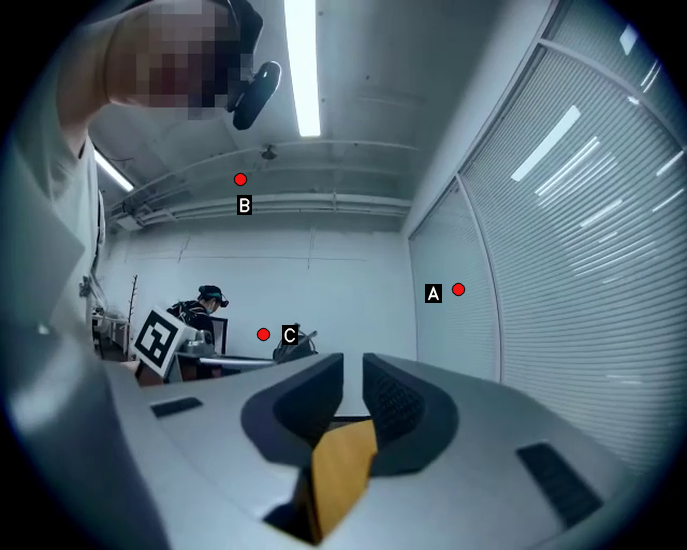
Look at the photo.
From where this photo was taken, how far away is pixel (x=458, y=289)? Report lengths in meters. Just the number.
1.10
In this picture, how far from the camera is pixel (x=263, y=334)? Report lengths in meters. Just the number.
1.90
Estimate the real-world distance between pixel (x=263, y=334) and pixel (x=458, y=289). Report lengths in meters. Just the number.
2.22
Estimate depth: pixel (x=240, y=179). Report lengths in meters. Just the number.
2.34
